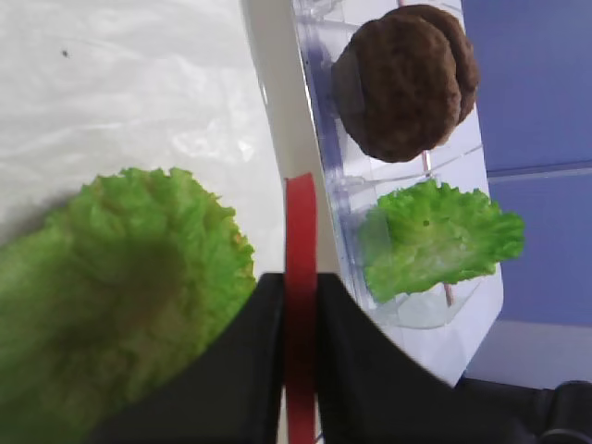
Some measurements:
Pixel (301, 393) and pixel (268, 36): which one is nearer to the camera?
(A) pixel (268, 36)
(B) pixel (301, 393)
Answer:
(B)
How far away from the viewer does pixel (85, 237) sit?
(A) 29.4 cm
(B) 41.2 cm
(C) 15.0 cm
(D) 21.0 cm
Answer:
(C)
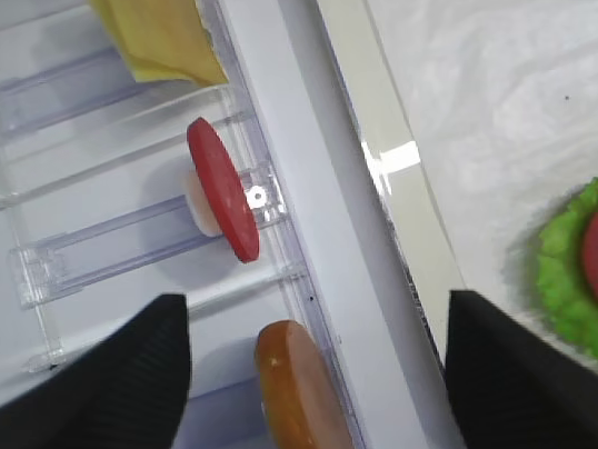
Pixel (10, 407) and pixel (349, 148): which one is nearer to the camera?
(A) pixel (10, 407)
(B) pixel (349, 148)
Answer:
(A)
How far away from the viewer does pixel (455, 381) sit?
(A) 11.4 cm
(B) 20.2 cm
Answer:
(A)
